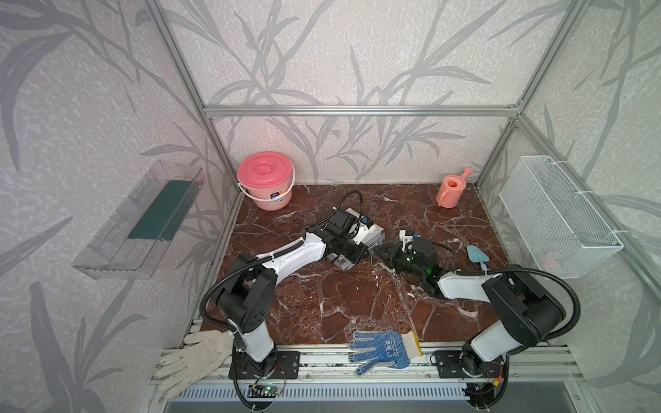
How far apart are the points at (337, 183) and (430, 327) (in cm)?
72.4
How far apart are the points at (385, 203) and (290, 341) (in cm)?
67.4
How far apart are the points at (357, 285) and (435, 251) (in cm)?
33.9
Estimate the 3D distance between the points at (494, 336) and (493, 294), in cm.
15.7
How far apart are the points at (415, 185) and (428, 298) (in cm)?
56.0
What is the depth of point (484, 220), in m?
1.102
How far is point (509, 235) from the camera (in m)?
1.062
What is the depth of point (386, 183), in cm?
126.2
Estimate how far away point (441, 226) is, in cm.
108.3
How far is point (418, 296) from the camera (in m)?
0.888
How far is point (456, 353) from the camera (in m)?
0.768
